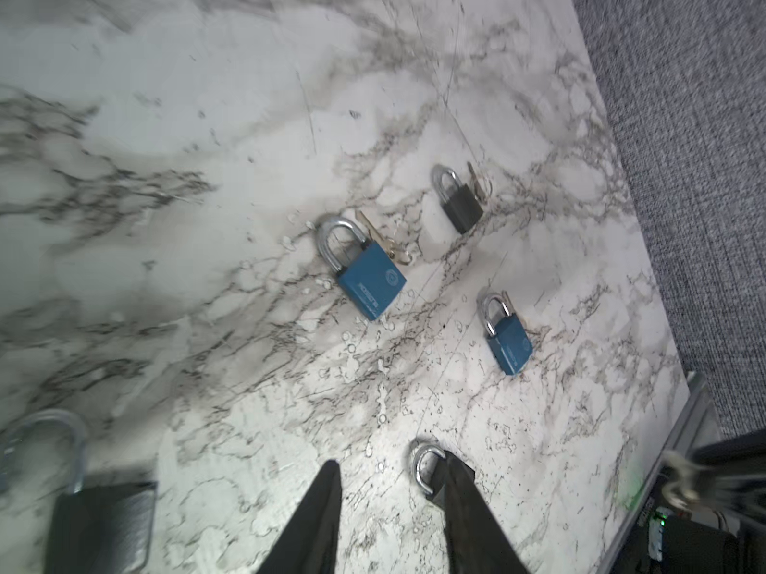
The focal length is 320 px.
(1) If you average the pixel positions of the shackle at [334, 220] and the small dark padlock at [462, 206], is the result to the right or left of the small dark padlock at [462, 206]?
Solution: left
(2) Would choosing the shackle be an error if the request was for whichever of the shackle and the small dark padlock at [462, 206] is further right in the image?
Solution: yes
